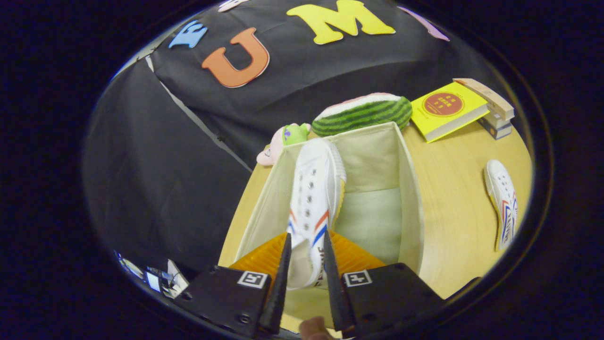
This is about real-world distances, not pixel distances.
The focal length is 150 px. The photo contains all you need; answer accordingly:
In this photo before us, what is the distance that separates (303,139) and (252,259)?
1.242 ft

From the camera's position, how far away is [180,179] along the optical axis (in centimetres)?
48.3

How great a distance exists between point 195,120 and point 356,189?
0.880 meters

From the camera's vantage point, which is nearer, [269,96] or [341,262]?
[341,262]

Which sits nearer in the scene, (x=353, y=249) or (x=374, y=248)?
(x=353, y=249)

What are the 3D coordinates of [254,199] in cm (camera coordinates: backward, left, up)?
(-46.6, 16.6, -8.3)

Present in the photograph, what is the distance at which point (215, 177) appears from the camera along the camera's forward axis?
2.080ft

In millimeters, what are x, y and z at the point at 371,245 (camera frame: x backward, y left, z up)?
(-227, -112, -138)

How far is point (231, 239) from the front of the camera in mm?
389

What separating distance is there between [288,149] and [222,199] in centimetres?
57.3

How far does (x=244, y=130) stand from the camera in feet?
2.340

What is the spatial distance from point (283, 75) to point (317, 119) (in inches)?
13.18

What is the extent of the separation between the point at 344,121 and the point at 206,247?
0.738 m

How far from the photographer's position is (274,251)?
0.106 meters

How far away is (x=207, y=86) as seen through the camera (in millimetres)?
503

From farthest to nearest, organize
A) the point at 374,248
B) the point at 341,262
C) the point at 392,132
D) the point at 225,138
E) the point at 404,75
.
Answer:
the point at 225,138 → the point at 404,75 → the point at 374,248 → the point at 392,132 → the point at 341,262

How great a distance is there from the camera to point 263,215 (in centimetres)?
18.2

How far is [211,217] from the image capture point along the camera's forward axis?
1.872 feet

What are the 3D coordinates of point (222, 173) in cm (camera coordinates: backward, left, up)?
(-67.3, 40.9, 1.7)

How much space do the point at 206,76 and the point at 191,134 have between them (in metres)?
0.336

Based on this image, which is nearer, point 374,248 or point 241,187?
point 374,248

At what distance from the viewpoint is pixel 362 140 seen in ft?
0.670

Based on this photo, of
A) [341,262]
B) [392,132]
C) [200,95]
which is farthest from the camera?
[200,95]
